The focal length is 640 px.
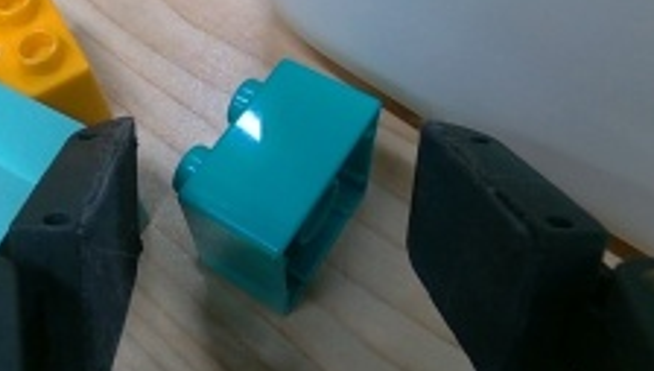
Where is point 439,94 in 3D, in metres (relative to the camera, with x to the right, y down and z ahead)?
(0.020, -0.016, 0.118)

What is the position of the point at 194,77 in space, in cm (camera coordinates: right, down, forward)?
(-3.1, -2.5, 14.4)

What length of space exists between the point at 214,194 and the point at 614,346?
2.15 inches

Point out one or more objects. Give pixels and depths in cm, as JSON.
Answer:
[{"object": "teal brick", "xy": [278, 182], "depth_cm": 9.7}, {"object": "orange brick", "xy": [4, 54], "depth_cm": 12.3}]

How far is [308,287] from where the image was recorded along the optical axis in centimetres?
12.2

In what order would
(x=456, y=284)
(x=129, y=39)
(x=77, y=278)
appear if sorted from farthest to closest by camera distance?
1. (x=129, y=39)
2. (x=456, y=284)
3. (x=77, y=278)

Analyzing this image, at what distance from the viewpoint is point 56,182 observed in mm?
75

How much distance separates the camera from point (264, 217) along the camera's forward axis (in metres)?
0.095

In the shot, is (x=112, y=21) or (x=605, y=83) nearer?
(x=605, y=83)

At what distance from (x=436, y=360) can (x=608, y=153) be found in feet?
0.147

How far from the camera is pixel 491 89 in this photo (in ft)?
0.352

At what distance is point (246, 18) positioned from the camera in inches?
6.01

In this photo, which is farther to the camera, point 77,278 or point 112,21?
point 112,21

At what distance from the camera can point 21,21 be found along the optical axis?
0.125 meters

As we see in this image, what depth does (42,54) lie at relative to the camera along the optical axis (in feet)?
0.406

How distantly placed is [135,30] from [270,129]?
68 millimetres

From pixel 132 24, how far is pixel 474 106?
8.7 centimetres

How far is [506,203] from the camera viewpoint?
0.260ft
